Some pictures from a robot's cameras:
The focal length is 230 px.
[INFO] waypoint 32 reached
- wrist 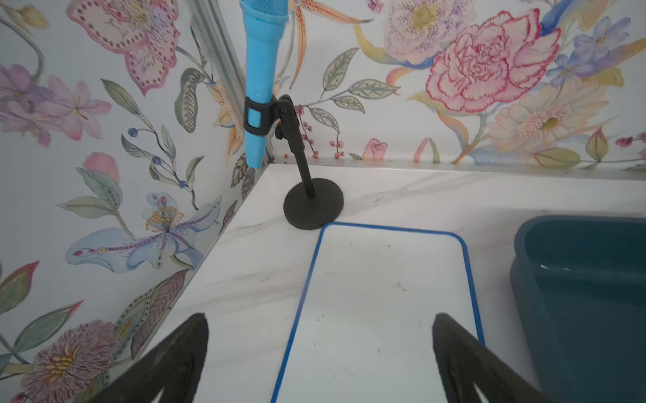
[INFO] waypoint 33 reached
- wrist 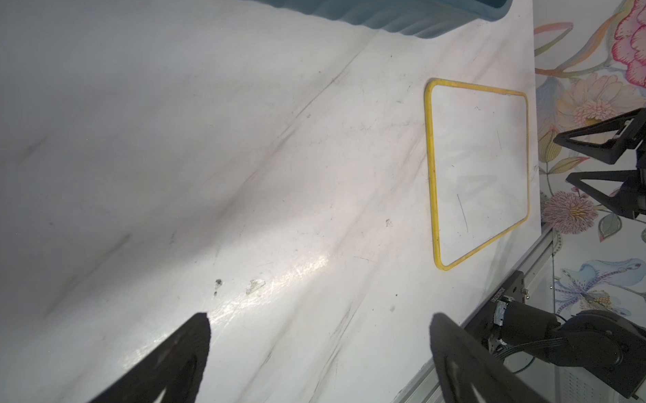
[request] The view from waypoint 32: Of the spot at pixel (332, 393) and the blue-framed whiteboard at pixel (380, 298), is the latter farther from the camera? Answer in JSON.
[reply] {"answer": true}
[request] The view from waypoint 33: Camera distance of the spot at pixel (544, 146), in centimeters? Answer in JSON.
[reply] {"answer_cm": 50.8}
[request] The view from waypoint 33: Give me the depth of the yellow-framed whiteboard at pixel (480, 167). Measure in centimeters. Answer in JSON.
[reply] {"answer_cm": 32.4}
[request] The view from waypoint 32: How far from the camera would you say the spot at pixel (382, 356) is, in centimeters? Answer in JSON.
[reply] {"answer_cm": 25.2}
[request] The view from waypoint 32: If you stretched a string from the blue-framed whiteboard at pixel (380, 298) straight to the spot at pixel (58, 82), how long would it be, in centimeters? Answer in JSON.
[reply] {"answer_cm": 43.3}
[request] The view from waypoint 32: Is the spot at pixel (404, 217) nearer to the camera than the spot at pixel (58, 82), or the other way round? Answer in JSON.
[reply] {"answer": "spot at pixel (58, 82)"}
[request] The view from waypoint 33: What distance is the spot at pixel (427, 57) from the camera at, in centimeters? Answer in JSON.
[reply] {"answer_cm": 24.7}
